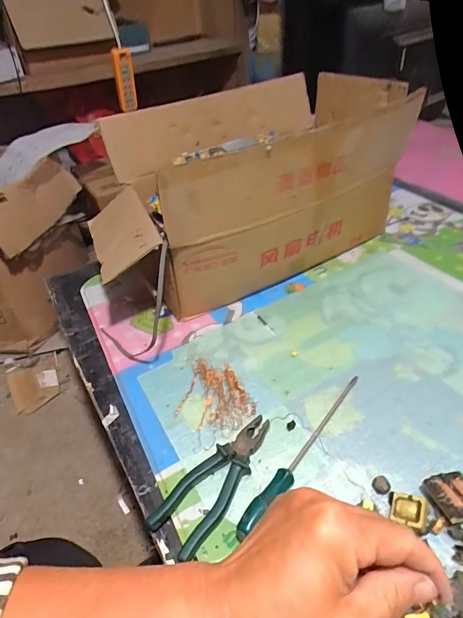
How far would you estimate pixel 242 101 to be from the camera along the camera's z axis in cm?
93.8

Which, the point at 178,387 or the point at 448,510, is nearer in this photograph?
the point at 448,510

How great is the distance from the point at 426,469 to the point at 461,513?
0.066m

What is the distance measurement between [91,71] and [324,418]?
62.01 inches

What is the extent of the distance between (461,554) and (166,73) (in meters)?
1.658

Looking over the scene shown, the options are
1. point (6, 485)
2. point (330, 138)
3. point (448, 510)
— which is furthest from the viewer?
point (6, 485)

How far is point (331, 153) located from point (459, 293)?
1.190ft

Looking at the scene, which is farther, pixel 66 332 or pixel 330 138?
pixel 66 332

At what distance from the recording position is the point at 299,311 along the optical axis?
734 mm

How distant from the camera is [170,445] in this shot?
541mm

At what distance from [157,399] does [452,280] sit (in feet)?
2.019

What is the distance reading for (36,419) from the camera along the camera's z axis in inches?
37.45

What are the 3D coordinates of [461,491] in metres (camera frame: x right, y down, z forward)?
(0.268, 0.213, 0.441)

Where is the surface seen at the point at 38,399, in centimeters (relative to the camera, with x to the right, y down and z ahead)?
(-50.3, 23.7, 98.7)

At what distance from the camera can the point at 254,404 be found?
568 mm

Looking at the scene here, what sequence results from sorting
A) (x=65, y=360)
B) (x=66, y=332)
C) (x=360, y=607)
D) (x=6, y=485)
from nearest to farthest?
(x=360, y=607)
(x=66, y=332)
(x=6, y=485)
(x=65, y=360)

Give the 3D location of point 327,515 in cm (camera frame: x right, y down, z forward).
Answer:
(4.8, 10.3, 18.9)

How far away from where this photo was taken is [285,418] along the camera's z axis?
0.551m

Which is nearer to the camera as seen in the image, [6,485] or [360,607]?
[360,607]

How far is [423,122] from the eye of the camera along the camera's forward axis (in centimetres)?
169.0

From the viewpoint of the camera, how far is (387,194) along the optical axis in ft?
2.691

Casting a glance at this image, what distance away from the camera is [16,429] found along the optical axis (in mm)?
934

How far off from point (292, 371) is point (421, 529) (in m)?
0.271
